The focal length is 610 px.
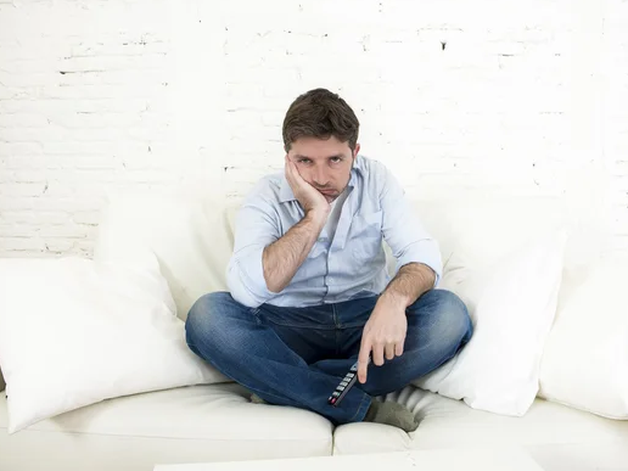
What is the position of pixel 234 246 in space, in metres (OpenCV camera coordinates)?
(-0.25, 0.04, 1.96)

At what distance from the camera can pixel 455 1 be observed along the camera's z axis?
2.36 metres

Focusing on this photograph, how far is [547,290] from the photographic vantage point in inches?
63.3

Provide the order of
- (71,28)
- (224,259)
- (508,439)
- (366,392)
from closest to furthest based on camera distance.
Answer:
(508,439), (366,392), (224,259), (71,28)

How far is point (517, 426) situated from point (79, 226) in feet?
6.30

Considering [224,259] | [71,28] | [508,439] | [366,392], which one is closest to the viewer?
[508,439]

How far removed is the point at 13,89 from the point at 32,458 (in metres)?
1.63

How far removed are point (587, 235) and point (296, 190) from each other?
1.34 meters

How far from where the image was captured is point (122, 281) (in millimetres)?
1768

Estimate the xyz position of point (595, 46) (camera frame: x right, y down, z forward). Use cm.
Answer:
(111, -74, 237)

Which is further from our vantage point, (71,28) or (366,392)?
(71,28)

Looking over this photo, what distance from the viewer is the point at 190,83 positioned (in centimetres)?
244

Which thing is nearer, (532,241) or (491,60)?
(532,241)

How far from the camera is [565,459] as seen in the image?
139 cm

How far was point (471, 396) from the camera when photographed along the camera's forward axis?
5.12 ft

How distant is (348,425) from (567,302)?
0.68 m

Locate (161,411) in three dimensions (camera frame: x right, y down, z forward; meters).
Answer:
(-0.37, 0.43, 1.49)

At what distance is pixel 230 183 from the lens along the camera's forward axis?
8.18ft

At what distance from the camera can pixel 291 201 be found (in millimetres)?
1931

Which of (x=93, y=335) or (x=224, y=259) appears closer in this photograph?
(x=93, y=335)

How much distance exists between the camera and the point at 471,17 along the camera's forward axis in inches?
93.2

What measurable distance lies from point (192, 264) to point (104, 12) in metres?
1.14

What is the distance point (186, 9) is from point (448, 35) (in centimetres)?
103
